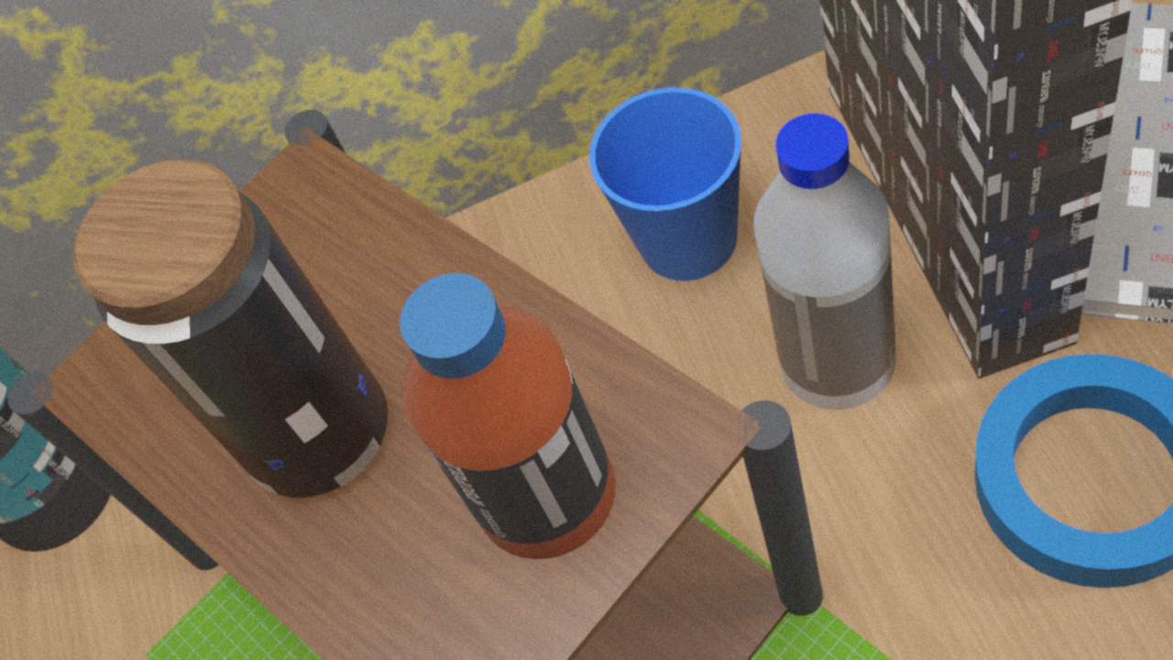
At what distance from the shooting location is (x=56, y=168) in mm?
991

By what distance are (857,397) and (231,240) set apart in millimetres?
379

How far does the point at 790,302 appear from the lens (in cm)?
66.2

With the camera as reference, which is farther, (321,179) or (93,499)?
(93,499)

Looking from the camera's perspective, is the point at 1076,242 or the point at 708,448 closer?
the point at 708,448

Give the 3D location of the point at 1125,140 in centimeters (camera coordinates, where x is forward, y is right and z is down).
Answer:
(77.0, 28.8, -10.1)

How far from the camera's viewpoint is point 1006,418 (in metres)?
0.693

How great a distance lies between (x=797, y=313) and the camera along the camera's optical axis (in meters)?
0.668

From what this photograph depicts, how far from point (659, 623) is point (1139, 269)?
0.301 meters

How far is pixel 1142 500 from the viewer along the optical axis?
683mm

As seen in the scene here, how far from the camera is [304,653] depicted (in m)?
0.732

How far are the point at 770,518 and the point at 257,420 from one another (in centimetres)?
21.4

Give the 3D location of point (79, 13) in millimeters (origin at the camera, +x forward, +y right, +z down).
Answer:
(901, -317, -198)

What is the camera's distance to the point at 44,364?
1.142 metres

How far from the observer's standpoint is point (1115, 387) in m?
0.690

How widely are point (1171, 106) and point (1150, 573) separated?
0.872 ft

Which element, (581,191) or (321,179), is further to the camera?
(581,191)
